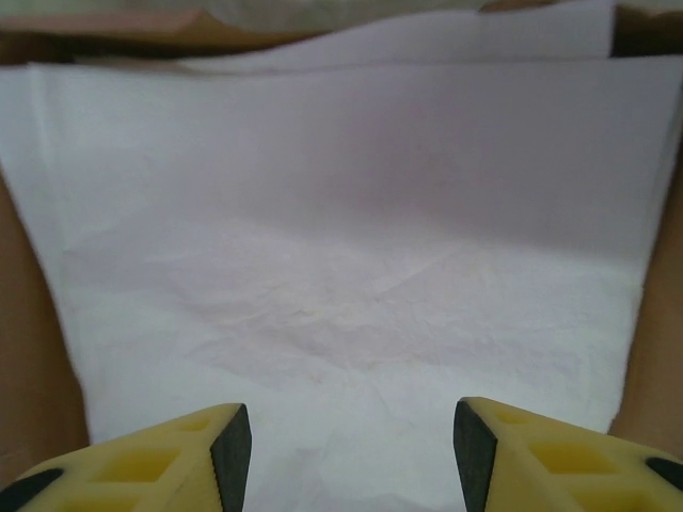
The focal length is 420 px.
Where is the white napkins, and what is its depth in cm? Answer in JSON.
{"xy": [342, 245], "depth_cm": 14.2}
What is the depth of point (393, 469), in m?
0.15
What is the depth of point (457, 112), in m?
0.13
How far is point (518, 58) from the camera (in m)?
0.12
